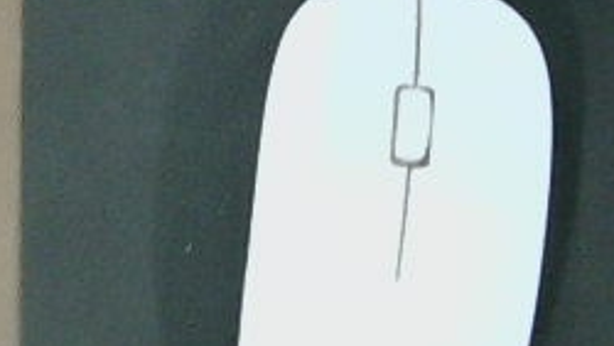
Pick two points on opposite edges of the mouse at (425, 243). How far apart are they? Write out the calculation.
Real size ≈ 5.7 cm
Edges: (251, 225), (542, 256)
Apparent size = √((542 − 251)² + (256 − 225)²) = 293 px
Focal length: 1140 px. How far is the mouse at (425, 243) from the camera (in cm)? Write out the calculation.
Depth = focal length × real size ÷ apparent size = 1140 × 5.7 ÷ 293 = 22.2 cm
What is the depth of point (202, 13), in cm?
23.1
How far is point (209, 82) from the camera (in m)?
0.234
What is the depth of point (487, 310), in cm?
22.2
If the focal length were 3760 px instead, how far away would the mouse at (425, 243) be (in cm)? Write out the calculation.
Depth = focal length × real size ÷ apparent size = 3760 × 5.7 ÷ 293 = 73.1 cm
